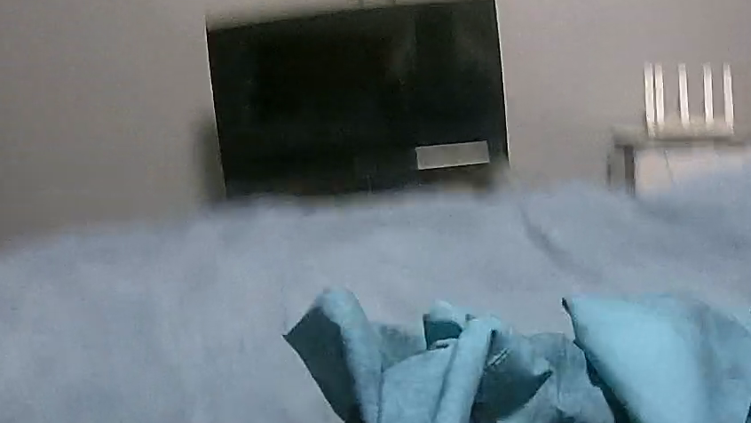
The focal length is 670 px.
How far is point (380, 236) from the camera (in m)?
0.90
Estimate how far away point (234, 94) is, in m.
2.10
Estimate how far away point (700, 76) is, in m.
2.08
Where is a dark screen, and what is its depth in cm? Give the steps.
Pixel: (358, 94)
Edges: (212, 96), (503, 73)
Size in pixels = sqrt((503 - 212)^2 + (96 - 73)^2) = 292 px
Actual size: about 94.5 cm
Depth = focal length * actual size / size in pixels = 670 * 94.5 / 292 = 216.8 cm
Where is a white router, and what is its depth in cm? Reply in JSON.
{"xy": [686, 107], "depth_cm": 210.8}
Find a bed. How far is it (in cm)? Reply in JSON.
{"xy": [47, 343], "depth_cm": 59.1}
